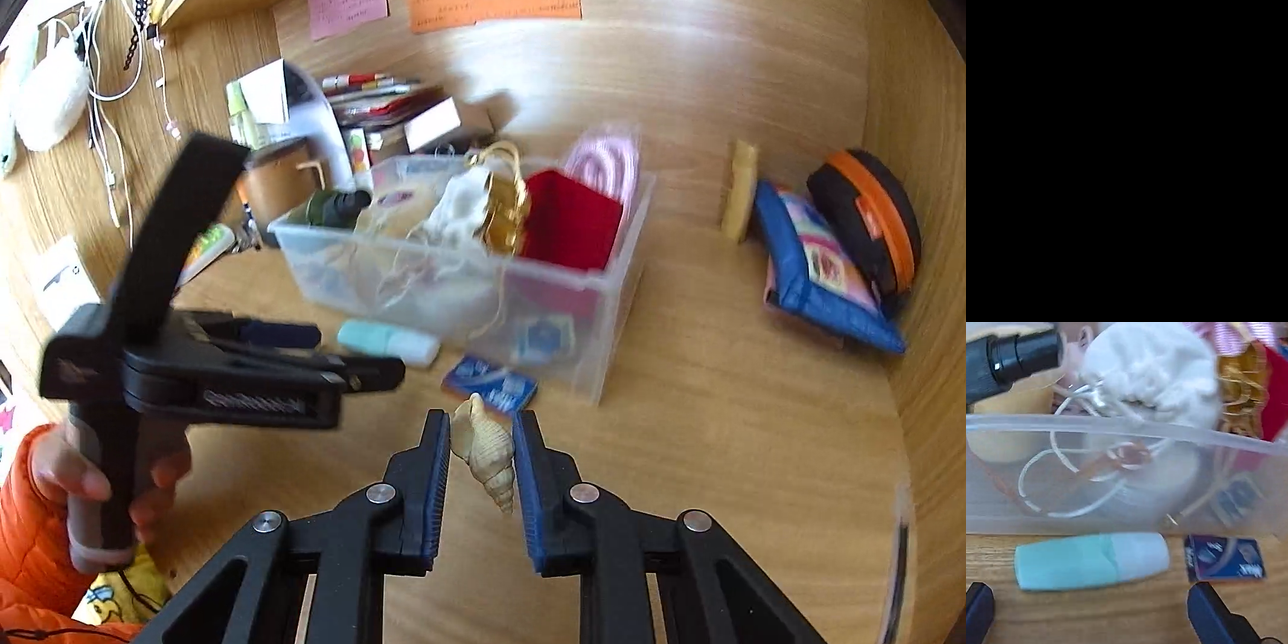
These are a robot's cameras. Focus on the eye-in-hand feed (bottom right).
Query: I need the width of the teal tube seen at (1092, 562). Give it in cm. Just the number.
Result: 2.4
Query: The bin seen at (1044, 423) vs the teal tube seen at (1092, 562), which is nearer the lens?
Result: bin
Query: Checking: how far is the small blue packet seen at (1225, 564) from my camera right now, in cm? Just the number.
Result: 14.4
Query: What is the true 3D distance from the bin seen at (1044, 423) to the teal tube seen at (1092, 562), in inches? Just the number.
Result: 2.7
